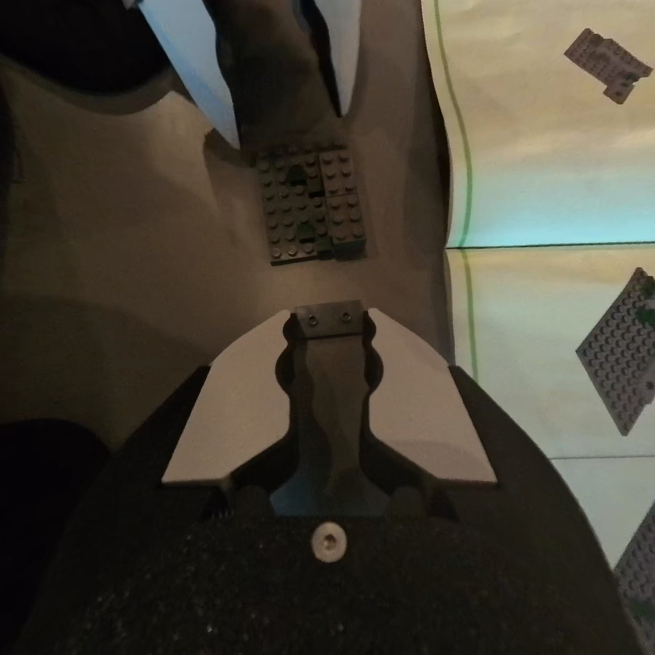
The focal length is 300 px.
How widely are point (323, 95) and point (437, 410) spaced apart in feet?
0.592

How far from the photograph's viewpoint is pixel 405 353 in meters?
0.099

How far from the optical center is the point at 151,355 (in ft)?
0.479

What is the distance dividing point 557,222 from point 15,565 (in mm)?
268

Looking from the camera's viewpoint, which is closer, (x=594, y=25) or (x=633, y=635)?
(x=633, y=635)

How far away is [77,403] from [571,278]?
0.801ft

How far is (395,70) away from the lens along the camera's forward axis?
0.564ft

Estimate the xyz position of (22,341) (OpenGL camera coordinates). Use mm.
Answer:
(-151, -7, -148)

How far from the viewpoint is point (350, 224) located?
143mm

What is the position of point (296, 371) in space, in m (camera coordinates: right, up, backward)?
(-0.015, -0.021, -0.143)

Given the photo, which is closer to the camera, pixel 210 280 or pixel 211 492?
pixel 211 492

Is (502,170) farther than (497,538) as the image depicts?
Yes

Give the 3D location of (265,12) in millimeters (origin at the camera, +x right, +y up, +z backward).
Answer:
(-37, 186, -181)

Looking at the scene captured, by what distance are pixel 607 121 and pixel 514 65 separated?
5.7 centimetres

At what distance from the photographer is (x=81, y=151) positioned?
0.548ft

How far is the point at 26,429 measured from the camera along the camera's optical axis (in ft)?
0.440

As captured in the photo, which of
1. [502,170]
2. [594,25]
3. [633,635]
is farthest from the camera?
[594,25]

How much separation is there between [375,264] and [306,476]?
0.107m

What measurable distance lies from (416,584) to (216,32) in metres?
0.187

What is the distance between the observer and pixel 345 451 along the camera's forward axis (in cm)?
13.6

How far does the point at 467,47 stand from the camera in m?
0.168

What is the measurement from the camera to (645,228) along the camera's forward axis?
14.0 cm

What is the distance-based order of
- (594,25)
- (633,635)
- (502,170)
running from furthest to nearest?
(594,25)
(502,170)
(633,635)
